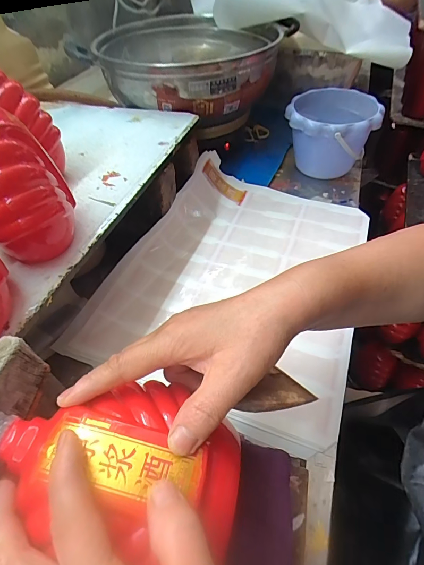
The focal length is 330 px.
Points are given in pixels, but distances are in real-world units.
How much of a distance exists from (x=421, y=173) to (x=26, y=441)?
110.2cm

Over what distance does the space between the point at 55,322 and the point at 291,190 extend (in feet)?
1.457

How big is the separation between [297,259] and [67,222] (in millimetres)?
314

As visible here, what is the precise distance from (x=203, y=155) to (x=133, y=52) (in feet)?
1.182

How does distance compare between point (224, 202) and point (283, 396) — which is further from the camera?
point (224, 202)

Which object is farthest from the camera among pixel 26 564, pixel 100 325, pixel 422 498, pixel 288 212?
pixel 288 212

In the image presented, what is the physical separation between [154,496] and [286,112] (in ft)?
1.975

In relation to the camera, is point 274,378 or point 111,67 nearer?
point 274,378

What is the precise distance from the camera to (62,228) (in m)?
0.321

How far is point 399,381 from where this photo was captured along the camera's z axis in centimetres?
81.4

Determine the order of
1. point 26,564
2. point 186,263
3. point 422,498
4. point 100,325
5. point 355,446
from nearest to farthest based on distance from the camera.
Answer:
point 26,564 → point 422,498 → point 355,446 → point 100,325 → point 186,263

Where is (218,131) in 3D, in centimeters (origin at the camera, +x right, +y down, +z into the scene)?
(1.2, -27.4, 60.6)

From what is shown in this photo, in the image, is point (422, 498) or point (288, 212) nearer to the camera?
point (422, 498)

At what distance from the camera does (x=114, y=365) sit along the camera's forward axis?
211mm

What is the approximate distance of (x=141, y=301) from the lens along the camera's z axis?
1.449 ft

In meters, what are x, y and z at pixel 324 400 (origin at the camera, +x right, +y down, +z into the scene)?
(0.119, 0.125, 0.351)

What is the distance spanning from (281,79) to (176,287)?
54.2 cm

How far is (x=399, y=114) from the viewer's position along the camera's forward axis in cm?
104.9

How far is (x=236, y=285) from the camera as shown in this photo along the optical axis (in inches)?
18.13

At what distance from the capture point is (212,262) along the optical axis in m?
0.488

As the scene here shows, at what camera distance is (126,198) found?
0.384 m

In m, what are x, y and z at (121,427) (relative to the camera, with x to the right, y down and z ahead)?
(-0.054, 0.087, 0.200)

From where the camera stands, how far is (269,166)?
69.8 cm
